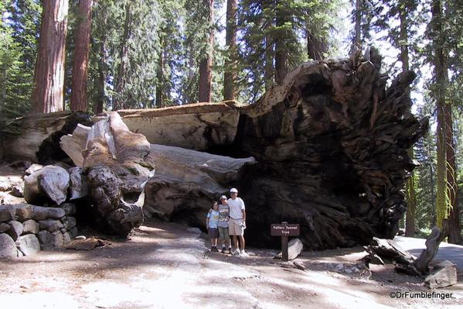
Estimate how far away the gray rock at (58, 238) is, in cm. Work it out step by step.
Opposite edges: (56, 230), (59, 247)
Actual span ≈ 28.2 cm
Span in the image = √((59 - 56)² + (247 - 230)²) = 17 px
Focal length ≈ 350 px
Depth = focal length · actual span / span in the image = 350 · 28.2 / 17 = 580.6 cm
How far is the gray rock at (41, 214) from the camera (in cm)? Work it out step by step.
Opposite edges: (33, 213), (48, 213)
Actual span ≈ 25.2 cm
Span in the image = 48 - 33 = 15 px
Depth = focal length · actual span / span in the image = 350 · 25.2 / 15 = 588.0 cm
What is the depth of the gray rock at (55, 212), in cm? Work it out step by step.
Opposite edges: (48, 213), (65, 213)
Actual span ≈ 28.9 cm
Span in the image = 65 - 48 = 17 px
Depth = focal length · actual span / span in the image = 350 · 28.9 / 17 = 595.0 cm
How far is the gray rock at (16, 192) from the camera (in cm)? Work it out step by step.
Opposite edges: (10, 192), (23, 192)
Actual span ≈ 32.6 cm
Span in the image = 23 - 10 = 13 px
Depth = focal length · actual span / span in the image = 350 · 32.6 / 13 = 877.7 cm
